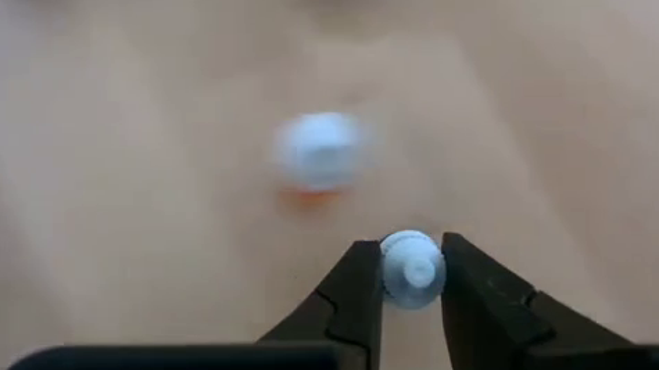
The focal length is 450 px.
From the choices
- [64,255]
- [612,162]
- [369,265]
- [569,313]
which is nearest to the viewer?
[569,313]

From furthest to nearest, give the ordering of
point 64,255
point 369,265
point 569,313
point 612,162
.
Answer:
point 612,162, point 64,255, point 369,265, point 569,313

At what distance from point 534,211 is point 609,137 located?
0.044 metres

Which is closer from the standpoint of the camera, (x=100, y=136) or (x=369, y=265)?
(x=369, y=265)

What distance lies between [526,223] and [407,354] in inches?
2.36

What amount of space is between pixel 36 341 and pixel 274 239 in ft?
0.228

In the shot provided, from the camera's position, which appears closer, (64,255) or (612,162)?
(64,255)

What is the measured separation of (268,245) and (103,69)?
76 millimetres

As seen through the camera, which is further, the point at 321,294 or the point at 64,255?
the point at 64,255

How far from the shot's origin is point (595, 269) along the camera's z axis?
14.7cm

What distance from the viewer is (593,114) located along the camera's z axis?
0.518 ft

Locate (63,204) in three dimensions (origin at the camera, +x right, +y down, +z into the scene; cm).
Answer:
(-7.8, 0.6, 13.7)

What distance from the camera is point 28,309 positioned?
131mm

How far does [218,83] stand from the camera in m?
0.148

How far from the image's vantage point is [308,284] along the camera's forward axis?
0.454 feet

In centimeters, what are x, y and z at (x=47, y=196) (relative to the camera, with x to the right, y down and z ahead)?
(-8.2, 0.3, 13.7)

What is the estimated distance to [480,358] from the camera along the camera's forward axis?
7.1cm

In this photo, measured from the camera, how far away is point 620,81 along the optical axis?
0.162 m

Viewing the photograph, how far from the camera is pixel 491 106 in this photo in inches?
6.09

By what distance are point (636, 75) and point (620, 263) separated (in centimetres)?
7.5

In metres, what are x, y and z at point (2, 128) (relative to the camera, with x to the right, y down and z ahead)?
(-0.097, -0.017, 0.139)

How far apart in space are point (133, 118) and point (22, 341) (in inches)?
2.73

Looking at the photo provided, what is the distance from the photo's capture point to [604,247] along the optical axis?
0.149m
